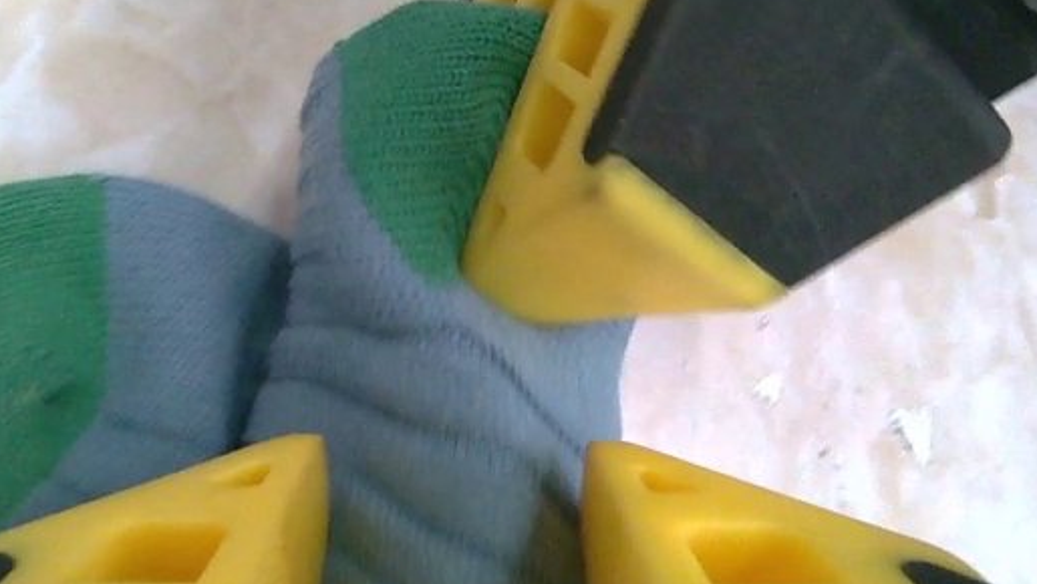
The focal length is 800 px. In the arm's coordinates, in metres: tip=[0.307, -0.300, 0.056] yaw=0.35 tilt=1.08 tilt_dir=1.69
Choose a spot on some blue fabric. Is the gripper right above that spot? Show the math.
Blue fabric: pixel (423, 387)
Where the gripper would land: (456, 479)
Offset right in the picture ≈ -0.006 m
Offset up in the picture ≈ 0.010 m
Picture right, in the arm's axes = (cos(yaw), sin(yaw)) = (cos(0.35), sin(0.35)) = (0.939, 0.343)
Picture up, in the arm's axes = (-sin(yaw), cos(yaw)) = (-0.343, 0.939)
Move = offset right · picture right + offset up · picture up = -0.006 · (0.939, 0.343) + 0.010 · (-0.343, 0.939) = (-0.009, 0.007) m
New position = tip + move = (0.307, -0.300) + (-0.009, 0.007) = (0.298, -0.293) m
Length of the move = √((-0.009)² + 0.007²) = 0.011 m
Lined up (within 0.02 m)? 0.011 < 0.02, so yes
